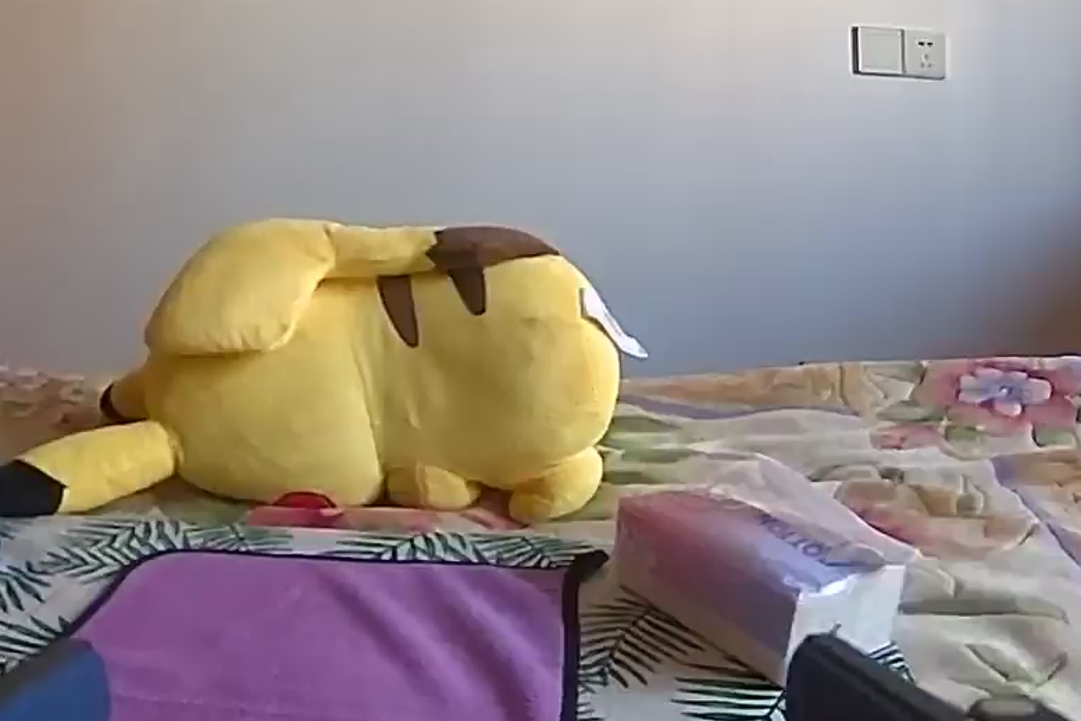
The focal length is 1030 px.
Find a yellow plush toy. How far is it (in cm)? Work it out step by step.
Location: (428, 367)
Opposite edges: (315, 492), (318, 221)
Span in pixels = √((318 - 315)² + (492 - 221)²) = 271 px
Physical span ≈ 21.5 cm
Depth = focal length · physical span / span in pixels = 1030 · 21.5 / 271 = 81.7 cm
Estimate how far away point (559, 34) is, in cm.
168.6
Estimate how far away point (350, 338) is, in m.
0.794
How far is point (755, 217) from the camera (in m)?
1.709
